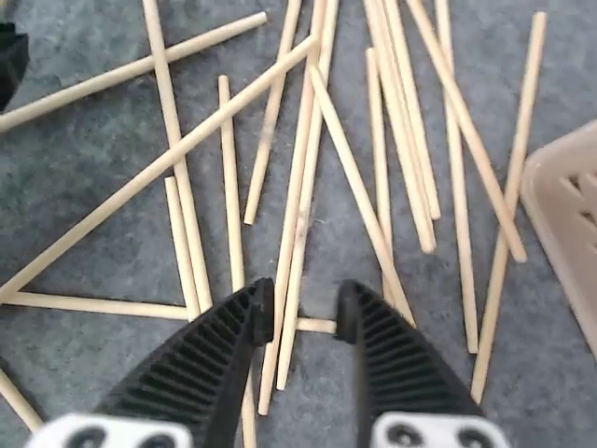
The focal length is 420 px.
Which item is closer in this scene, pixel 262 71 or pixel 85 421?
pixel 85 421

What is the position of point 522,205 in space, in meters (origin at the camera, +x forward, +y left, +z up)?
(0.203, -0.109, 0.007)

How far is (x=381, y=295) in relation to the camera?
0.20 metres

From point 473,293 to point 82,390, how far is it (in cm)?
18.7

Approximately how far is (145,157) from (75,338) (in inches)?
3.53

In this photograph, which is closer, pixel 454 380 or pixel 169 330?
pixel 454 380

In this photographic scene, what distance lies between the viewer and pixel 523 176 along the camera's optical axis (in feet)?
0.65

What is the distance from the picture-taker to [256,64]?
196 mm

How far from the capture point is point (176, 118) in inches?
7.64

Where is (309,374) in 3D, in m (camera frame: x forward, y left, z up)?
(0.201, -0.007, -0.073)

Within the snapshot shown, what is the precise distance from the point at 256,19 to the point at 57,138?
0.10 meters

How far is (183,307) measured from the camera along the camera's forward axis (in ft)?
0.64

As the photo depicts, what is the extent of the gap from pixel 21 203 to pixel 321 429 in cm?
17.4

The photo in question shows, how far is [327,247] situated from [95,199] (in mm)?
109

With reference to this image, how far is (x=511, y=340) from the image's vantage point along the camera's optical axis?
20.4 centimetres

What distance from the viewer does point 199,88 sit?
196mm

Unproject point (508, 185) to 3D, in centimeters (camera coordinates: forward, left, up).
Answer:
(20.0, -10.1, 1.6)

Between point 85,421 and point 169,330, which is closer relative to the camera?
point 85,421

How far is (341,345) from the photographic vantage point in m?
0.20

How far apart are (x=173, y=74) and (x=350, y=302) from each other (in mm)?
137

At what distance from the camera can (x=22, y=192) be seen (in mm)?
193
